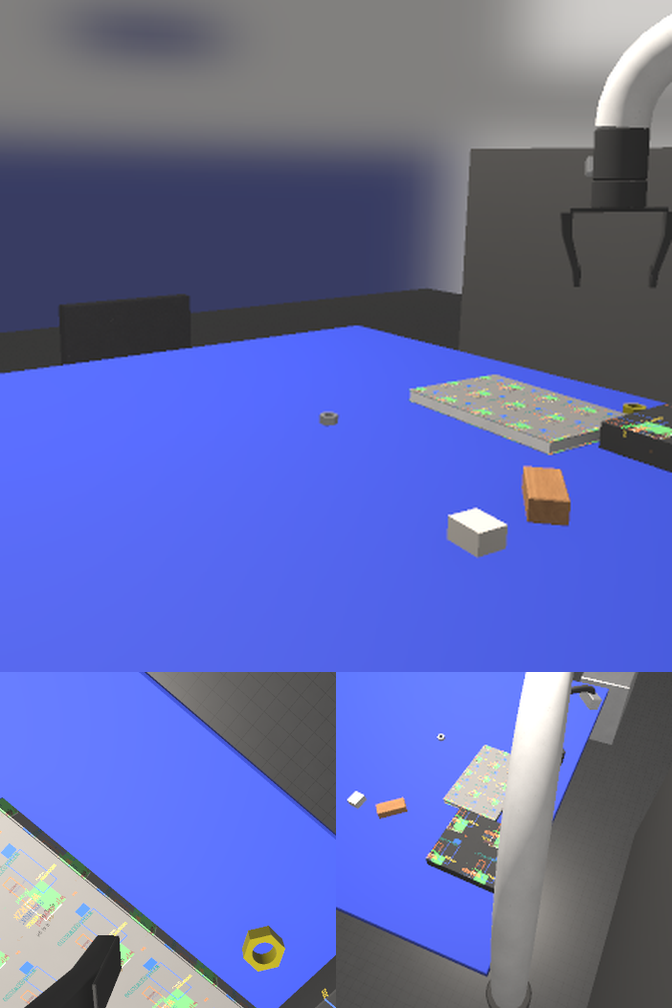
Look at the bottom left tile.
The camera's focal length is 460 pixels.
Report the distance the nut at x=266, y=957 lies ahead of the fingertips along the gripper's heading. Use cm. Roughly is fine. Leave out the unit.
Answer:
14
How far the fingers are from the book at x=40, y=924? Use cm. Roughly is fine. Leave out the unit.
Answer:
19
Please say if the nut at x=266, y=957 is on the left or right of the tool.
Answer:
right
